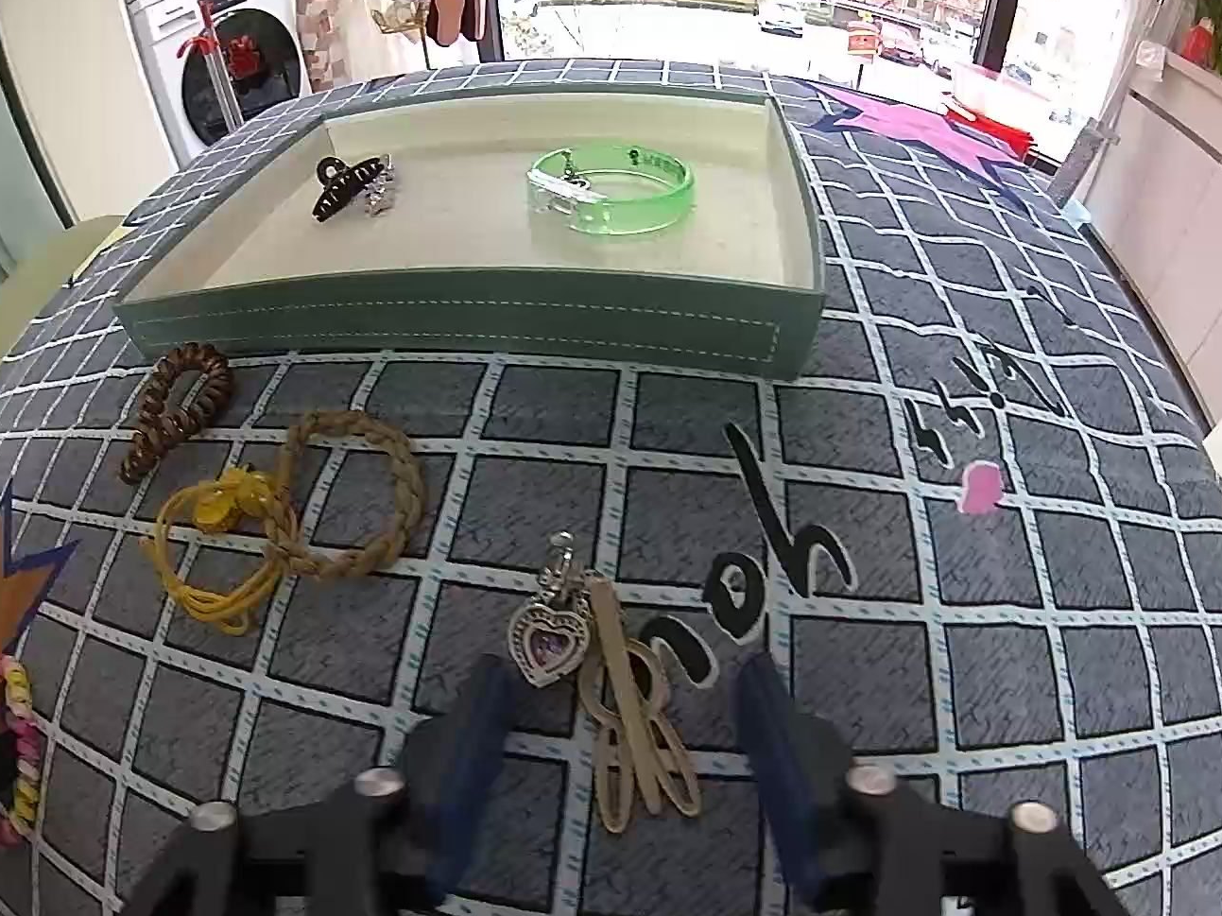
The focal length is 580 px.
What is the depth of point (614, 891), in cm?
10.3
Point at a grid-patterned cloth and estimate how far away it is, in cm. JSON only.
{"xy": [1070, 647], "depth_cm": 12.6}
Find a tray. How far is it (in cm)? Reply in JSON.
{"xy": [318, 284], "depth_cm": 15.8}
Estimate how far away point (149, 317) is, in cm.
17.2
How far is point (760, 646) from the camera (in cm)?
13.1
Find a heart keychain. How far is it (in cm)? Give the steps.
Position in the image: (550, 625)
Opposite edges: (527, 679), (581, 568)
Apparent size = √((581 − 527)² + (679 − 568)²) = 123 px
Actual size ≈ 2.9 cm
Distance from the camera = focal length × actual size ÷ apparent size = 580 × 2.9 ÷ 123 = 13.7 cm
